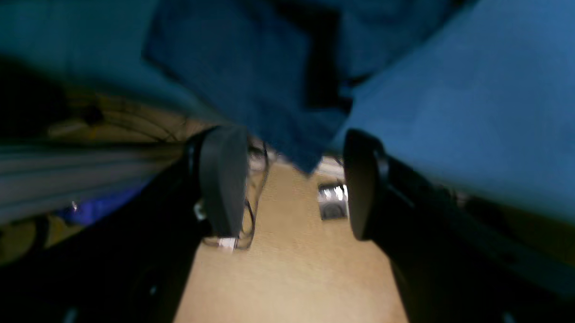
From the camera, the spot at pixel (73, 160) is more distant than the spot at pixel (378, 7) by 4.1 inches.
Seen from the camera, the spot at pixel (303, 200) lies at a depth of 37.5 inches.
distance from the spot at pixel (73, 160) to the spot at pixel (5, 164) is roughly 2.6 inches
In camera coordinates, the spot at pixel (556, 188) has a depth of 7.0 inches.
